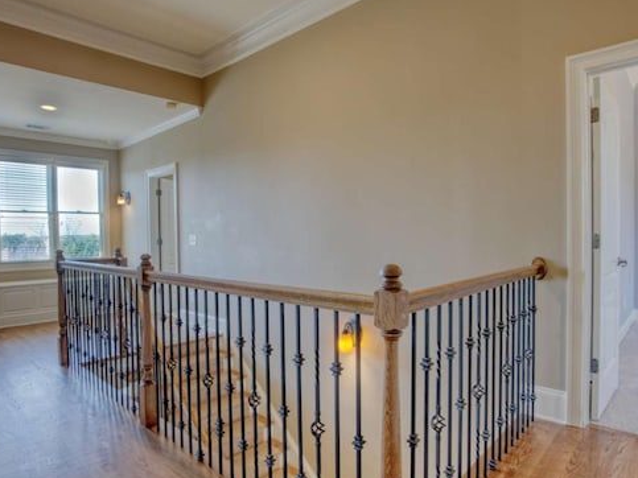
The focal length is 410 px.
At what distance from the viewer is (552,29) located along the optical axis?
2403 mm

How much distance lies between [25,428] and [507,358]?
3075mm

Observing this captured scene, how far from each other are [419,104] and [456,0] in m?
0.69

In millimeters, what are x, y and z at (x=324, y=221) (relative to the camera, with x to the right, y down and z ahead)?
(48, -156, 3676)

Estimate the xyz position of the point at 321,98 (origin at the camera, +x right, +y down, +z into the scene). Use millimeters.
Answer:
(24, -1252, 3696)

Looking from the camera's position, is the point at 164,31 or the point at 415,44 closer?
the point at 415,44

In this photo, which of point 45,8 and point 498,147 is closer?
point 498,147

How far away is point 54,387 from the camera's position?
11.3 feet

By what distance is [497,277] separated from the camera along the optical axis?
196 centimetres

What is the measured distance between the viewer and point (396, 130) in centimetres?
311

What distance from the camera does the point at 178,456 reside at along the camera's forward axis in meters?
2.34

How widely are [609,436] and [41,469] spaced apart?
3.15 m

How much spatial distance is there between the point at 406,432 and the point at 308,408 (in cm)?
106

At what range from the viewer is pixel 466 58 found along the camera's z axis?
2.74 m

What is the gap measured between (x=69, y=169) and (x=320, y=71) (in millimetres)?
5064

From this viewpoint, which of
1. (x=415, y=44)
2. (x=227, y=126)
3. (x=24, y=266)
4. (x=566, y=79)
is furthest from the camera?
(x=24, y=266)

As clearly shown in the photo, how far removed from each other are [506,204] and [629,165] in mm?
3421

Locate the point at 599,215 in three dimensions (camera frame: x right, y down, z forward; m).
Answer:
(1.67, -0.14, 2.45)

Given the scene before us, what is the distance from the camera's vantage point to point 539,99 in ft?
8.07

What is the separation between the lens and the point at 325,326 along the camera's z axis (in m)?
3.65

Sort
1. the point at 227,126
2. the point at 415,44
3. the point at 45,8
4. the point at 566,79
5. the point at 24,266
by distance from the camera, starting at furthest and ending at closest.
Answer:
the point at 24,266
the point at 227,126
the point at 45,8
the point at 415,44
the point at 566,79

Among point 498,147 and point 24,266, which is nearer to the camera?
point 498,147

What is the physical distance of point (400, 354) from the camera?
311 cm
